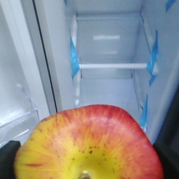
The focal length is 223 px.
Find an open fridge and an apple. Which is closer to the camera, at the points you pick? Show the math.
Open fridge: at (110, 41), depth ≈ 107.6 cm
Apple: at (88, 163), depth ≈ 9.5 cm
Comparison: 9.5 < 107.6
Closer: apple
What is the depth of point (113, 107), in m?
0.108
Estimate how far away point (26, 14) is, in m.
0.416
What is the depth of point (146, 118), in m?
0.896
